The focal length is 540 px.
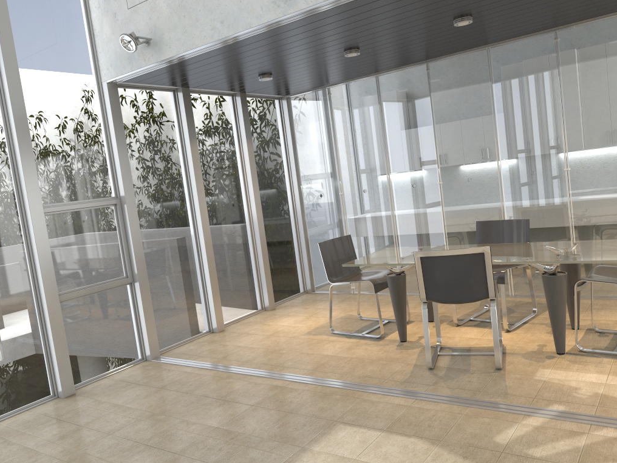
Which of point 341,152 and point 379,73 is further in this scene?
point 341,152

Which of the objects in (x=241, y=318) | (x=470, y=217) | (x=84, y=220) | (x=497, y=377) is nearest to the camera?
(x=497, y=377)

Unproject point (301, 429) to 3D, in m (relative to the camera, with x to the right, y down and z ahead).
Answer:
(-0.04, 1.25, 3.40)

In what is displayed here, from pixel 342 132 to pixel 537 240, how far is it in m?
2.64

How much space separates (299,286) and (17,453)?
4.31 m

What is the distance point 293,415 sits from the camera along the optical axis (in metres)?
3.62

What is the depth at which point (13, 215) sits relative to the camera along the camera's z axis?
172 inches

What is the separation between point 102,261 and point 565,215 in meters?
4.55

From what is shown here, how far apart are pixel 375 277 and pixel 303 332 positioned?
97 cm

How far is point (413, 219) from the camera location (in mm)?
6437

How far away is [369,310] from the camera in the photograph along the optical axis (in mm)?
6103

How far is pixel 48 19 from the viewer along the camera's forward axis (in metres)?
4.70

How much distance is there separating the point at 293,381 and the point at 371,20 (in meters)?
2.86

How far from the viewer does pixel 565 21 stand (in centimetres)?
499

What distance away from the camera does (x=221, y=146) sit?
6.35 m

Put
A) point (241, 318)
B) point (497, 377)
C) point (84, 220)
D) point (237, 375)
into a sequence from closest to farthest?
point (497, 377), point (237, 375), point (84, 220), point (241, 318)

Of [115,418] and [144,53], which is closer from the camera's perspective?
[115,418]

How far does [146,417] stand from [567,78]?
4843 millimetres

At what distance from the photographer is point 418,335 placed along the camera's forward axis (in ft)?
16.4

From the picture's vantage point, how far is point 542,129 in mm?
5450

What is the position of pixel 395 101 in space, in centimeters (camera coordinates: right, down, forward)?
(102, -153, 635)

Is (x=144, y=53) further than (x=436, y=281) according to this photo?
Yes

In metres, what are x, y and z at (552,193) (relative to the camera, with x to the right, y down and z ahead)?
(2.49, -0.39, 5.48)
